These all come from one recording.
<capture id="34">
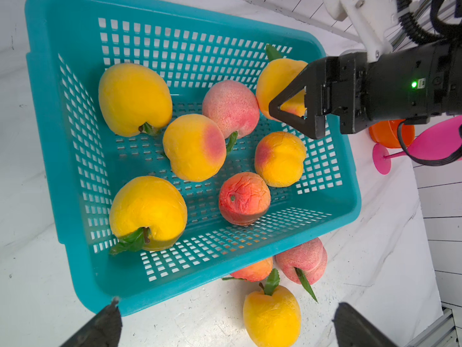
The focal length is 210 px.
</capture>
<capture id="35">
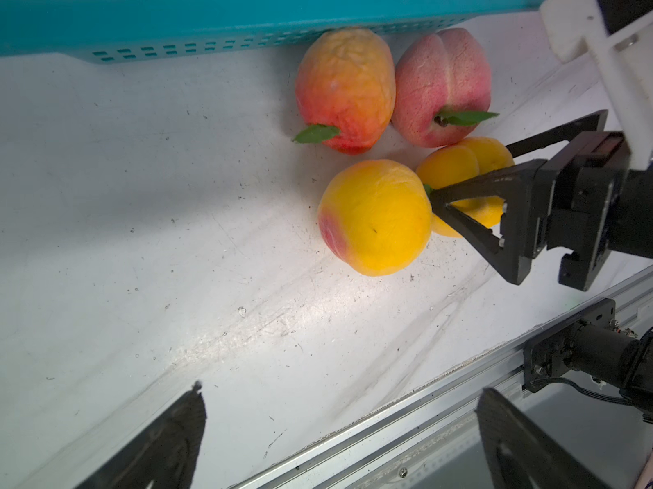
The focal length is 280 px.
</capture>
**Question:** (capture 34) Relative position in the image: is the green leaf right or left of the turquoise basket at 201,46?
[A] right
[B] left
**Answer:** [A] right

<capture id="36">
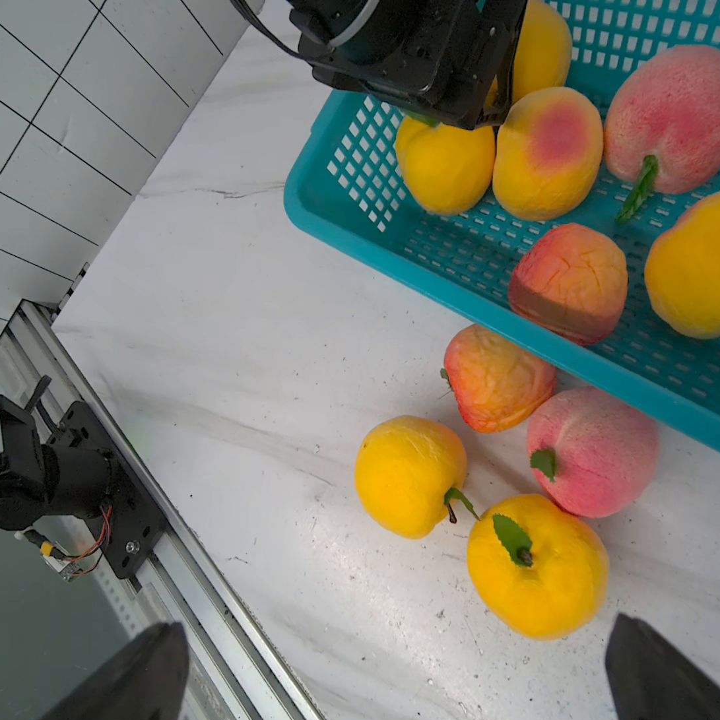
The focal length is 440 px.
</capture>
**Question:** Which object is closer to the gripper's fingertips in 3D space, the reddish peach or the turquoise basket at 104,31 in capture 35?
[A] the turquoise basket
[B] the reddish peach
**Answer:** [A] the turquoise basket

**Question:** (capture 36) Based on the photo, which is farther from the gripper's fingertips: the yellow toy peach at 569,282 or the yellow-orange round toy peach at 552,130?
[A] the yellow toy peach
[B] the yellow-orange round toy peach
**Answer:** [B] the yellow-orange round toy peach

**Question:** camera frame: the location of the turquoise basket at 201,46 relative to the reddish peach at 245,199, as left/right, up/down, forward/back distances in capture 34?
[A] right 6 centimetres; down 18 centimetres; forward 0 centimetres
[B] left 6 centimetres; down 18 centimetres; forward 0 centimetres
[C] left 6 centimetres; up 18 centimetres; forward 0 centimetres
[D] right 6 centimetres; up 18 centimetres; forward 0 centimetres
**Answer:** [C] left 6 centimetres; up 18 centimetres; forward 0 centimetres

